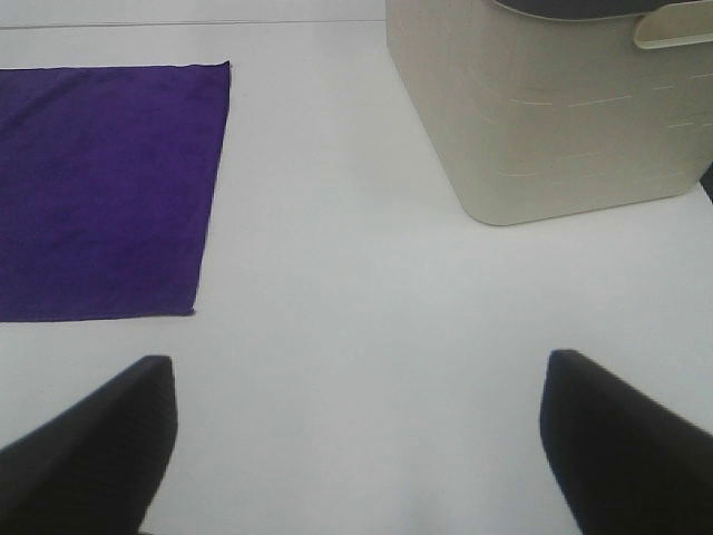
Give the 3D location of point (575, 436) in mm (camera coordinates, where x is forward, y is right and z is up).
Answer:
(105, 41, -35)

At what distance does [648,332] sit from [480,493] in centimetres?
16.9

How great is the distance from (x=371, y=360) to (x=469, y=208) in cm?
15.6

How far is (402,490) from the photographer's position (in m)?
0.326

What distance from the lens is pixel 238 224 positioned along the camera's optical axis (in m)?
0.458

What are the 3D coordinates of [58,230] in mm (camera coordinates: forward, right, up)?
(453, -240, 15)

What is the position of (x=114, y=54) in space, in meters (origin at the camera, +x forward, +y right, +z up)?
(0.619, -0.267, 0.214)

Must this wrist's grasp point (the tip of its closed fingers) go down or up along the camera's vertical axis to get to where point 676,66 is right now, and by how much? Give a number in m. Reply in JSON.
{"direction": "up", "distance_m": 0.144}

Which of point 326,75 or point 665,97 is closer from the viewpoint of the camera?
point 665,97

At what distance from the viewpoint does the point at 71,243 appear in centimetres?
44.3

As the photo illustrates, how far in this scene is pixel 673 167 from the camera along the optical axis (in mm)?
434

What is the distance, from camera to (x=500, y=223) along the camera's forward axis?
449mm

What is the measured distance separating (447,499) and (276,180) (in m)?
0.292

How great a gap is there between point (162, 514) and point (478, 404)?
0.653 ft

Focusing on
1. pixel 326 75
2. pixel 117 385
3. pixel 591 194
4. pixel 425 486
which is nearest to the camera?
pixel 117 385

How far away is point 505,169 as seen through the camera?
39.9cm

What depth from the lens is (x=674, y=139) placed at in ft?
1.334

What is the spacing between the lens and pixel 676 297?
40.9 centimetres

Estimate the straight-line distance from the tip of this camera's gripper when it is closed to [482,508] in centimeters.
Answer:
24.2

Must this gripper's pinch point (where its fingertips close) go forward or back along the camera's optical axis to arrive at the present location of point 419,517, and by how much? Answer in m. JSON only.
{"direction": "forward", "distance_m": 0.196}

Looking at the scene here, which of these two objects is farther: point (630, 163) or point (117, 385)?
point (630, 163)

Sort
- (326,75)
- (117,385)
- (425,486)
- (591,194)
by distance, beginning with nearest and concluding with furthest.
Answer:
(117,385)
(425,486)
(591,194)
(326,75)

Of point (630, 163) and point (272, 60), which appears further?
point (272, 60)

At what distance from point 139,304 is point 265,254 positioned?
3.87 inches

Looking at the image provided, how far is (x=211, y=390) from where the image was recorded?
0.366m

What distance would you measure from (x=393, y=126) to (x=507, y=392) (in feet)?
0.916

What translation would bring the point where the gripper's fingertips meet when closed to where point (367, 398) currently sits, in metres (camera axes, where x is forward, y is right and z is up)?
(0.241, 0.006, -0.066)
